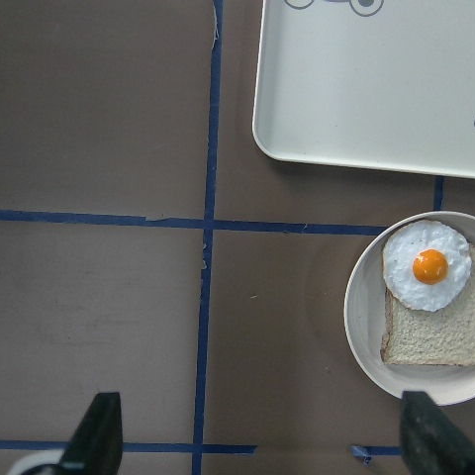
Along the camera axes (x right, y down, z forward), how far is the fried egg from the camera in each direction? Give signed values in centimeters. [20.3, 1.3, 45.4]
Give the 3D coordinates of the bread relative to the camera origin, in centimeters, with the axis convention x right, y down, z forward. [23.3, 9.9, 47.1]
